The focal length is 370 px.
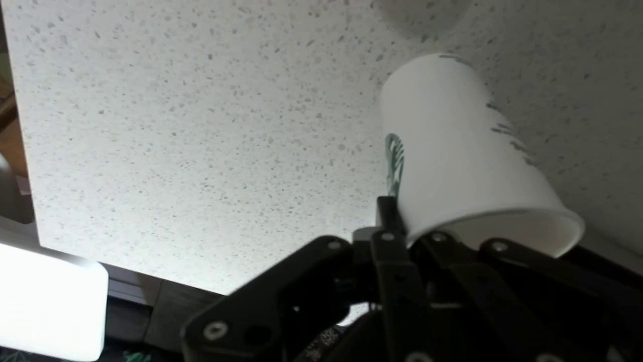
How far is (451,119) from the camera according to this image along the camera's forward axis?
0.499 feet

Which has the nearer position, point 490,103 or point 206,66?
point 490,103

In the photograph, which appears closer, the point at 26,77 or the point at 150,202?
the point at 26,77

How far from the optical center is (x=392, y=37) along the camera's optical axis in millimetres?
215

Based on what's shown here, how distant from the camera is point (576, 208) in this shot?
12.21 inches

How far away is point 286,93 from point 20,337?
1.335 m

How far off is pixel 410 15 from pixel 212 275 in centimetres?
34.7

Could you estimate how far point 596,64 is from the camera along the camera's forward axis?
21.8cm

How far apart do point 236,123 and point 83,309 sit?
96.6cm

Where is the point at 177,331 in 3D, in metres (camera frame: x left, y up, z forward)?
(0.623, -0.633, 1.563)

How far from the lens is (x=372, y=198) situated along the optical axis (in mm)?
315

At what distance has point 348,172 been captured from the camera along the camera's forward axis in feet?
0.969

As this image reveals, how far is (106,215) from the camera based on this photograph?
0.357m

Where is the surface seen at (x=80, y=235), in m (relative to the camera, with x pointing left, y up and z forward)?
(0.255, -0.056, 0.385)

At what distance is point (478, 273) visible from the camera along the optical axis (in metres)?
0.099

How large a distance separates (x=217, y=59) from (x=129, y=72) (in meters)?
0.062

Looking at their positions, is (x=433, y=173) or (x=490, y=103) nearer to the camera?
(x=433, y=173)

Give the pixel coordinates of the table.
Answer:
(50, 301)
